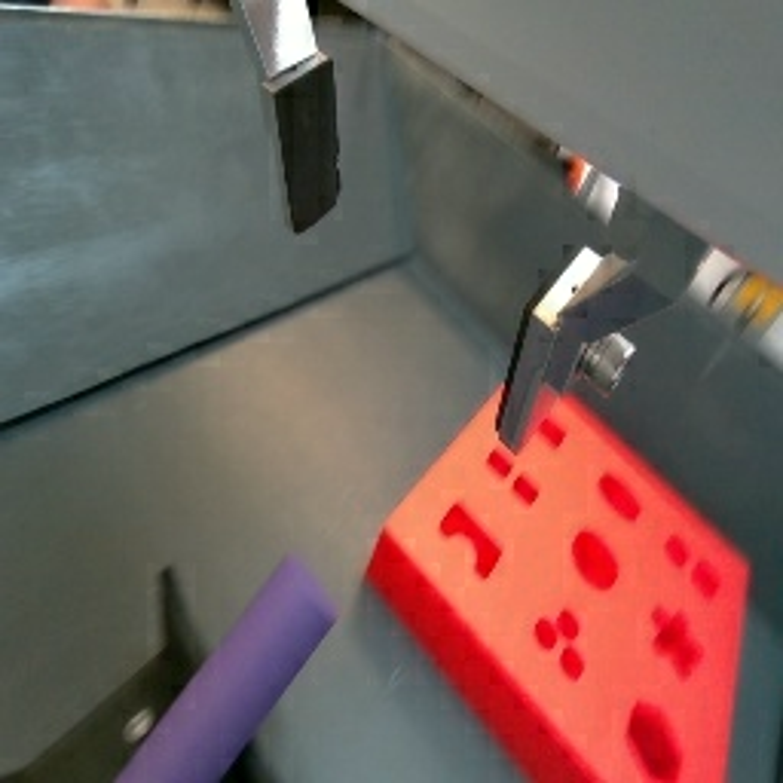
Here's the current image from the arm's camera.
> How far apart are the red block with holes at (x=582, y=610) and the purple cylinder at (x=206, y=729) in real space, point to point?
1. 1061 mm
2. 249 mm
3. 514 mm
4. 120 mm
2. 249 mm
